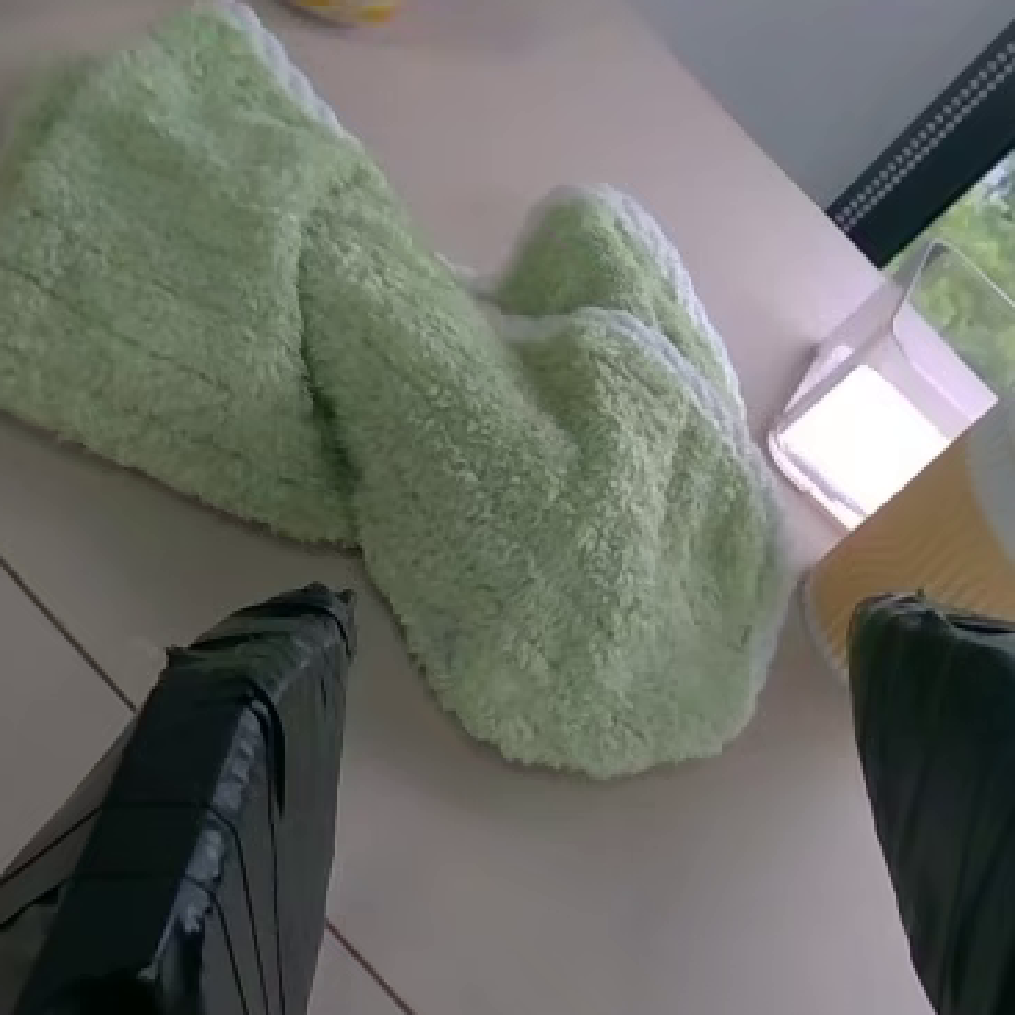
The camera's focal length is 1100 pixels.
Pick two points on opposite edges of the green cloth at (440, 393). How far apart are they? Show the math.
Real size: about 21.3 cm
Edges: (22, 115), (782, 621)
Apparent size = sqrt((782 - 22)^2 + (621 - 115)^2) = 913 px
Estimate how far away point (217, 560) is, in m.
0.225
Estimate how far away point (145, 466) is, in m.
0.216
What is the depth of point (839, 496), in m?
0.351
